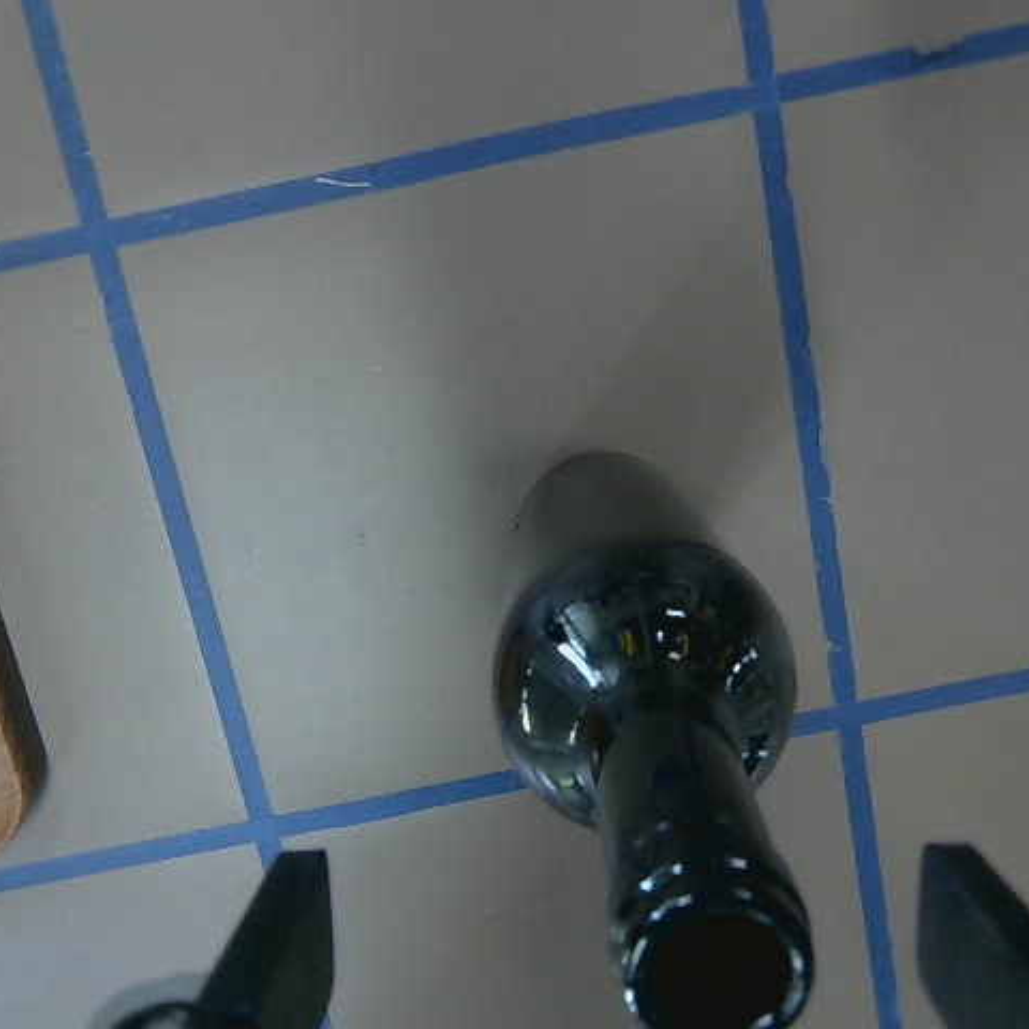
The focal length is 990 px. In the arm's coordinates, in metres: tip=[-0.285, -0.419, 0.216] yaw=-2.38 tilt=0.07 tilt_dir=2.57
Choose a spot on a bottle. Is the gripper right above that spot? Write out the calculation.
Bottle: pixel (644, 680)
Spot straight below the gripper: (619, 875)
Gap right in the picture ≈ 0.010 m
Gap up in the picture ≈ 0.014 m
Picture right, in the arm's axes = (cos(yaw), sin(yaw)) = (cos(-2.38), sin(-2.38)) = (-0.724, -0.690)
Picture up, in the arm's axes = (-sin(yaw), cos(yaw)) = (0.690, -0.724)
Move = gap right * picture right + gap up * picture up = 0.010 * (-0.724, -0.690) + 0.014 * (0.690, -0.724) = (0.002, -0.017) m
Target = tip + move = (-0.285, -0.419) + (0.002, -0.017) = (-0.283, -0.436) m
Distance to move = sqrt(0.002^2 + (-0.017)^2) = 0.017 m
Lined up (within 0.02 m)? 0.017 < 0.02, so yes
